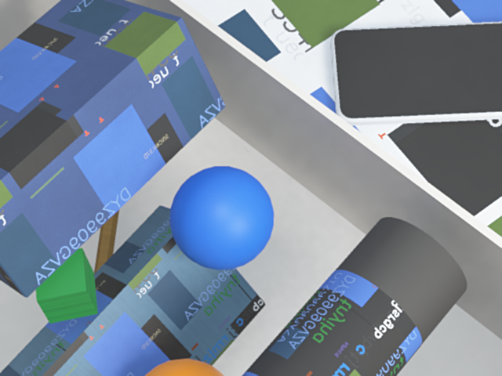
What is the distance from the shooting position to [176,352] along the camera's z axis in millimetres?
619

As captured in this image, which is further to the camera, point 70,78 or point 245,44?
point 245,44

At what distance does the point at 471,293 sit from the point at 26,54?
294mm

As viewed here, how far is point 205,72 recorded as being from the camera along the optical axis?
0.599m

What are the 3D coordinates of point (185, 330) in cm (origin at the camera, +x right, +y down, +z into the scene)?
(-3.8, 8.2, 62.0)

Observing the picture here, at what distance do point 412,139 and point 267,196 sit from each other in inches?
6.96

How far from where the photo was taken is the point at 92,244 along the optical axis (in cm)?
69.2

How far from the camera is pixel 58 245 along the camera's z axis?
0.566 metres

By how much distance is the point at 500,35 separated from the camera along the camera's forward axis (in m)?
0.742

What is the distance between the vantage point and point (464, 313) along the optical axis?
2.206ft

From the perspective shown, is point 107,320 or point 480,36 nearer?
point 107,320

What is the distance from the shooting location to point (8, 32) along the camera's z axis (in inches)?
28.03

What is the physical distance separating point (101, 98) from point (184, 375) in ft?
0.500

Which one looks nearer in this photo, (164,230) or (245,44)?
(164,230)

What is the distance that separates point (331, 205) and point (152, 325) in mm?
154

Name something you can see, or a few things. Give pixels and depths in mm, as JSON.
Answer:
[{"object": "ball", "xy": [221, 218], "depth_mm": 560}]

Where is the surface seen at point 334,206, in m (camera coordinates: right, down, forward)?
(0.054, 0.012, 0.694)

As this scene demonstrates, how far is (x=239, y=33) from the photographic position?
2.474ft
